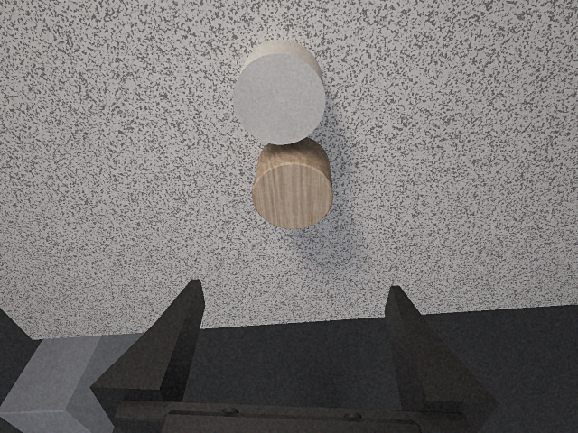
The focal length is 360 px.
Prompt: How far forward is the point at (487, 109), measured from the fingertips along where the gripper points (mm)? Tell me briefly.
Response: Close to 82 mm.

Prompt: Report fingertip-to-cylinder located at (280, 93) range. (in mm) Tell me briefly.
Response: Looks like 87 mm.

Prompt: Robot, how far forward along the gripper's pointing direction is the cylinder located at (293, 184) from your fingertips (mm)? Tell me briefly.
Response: Approx. 50 mm.

